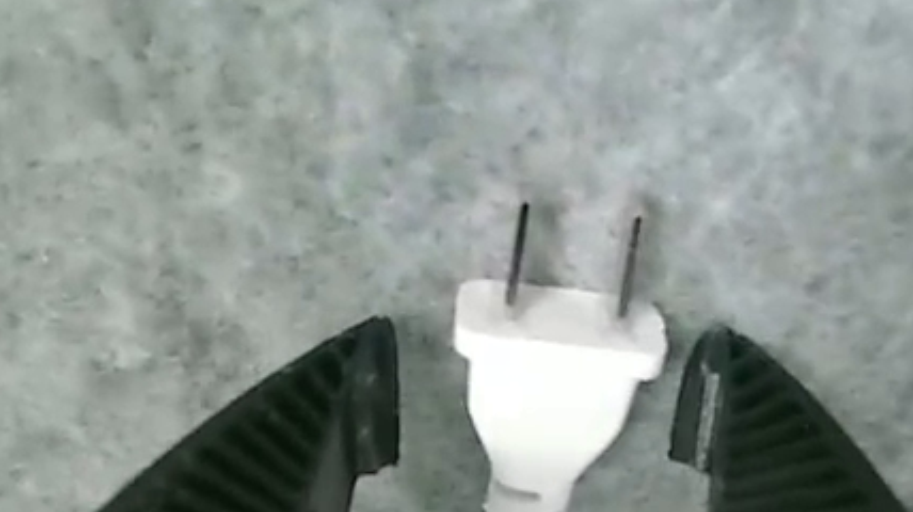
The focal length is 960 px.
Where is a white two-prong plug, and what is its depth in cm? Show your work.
Location: (562, 357)
Edges: (467, 399), (659, 371)
Span in the image = sqrt((659 - 467)^2 + (399 - 371)^2) = 194 px
Actual span ≈ 2.4 cm
Depth = focal length * actual span / span in the image = 960 * 2.4 / 194 = 11.9 cm
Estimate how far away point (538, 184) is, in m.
0.11
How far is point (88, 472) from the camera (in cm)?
14.1
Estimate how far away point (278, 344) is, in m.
0.13
